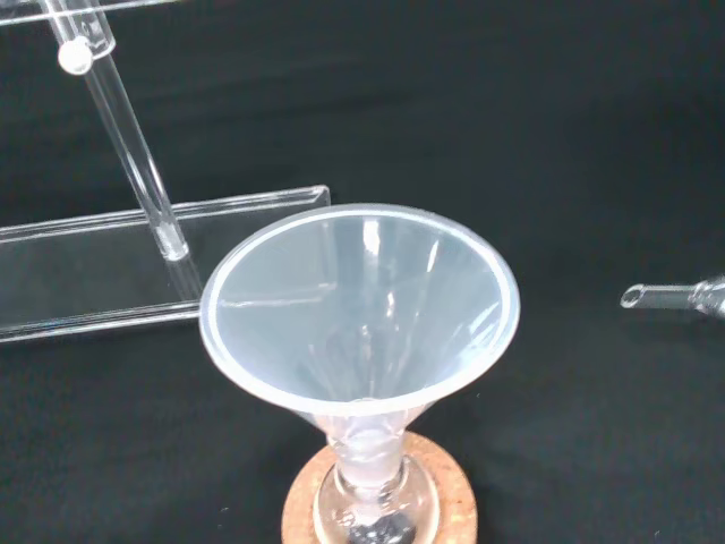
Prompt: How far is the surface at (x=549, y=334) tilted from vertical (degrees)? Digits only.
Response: 90

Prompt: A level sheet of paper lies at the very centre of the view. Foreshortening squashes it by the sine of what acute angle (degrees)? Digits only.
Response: 45

